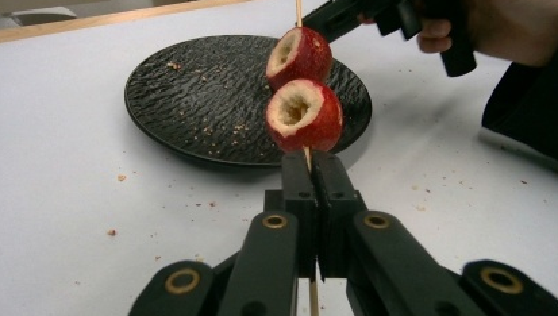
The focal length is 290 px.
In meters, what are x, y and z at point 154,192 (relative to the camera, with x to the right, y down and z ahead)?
(-0.081, 0.022, 0.189)

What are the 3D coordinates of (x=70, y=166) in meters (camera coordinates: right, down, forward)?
(-0.141, 0.006, 0.197)

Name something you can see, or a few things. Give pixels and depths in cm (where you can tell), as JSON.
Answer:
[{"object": "round black plate", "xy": [195, 97], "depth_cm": 25.3}, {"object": "thin wooden skewer", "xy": [297, 7]}]

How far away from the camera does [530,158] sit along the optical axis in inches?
10.19

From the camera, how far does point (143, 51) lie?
32.7 centimetres

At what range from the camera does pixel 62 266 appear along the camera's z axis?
14.9 centimetres

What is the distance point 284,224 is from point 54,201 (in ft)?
0.57

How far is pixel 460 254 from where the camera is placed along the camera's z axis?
0.18m

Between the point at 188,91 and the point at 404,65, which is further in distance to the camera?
the point at 404,65

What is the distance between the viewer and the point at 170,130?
8.18 inches

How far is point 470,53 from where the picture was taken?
0.24 metres

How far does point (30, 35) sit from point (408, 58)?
472 millimetres

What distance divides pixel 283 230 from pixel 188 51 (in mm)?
275

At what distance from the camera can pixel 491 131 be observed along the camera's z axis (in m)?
0.28

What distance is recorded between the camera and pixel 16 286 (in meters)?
0.14

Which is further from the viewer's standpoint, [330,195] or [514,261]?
[514,261]

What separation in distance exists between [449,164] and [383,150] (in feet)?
0.18

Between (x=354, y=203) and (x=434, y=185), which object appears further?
(x=434, y=185)
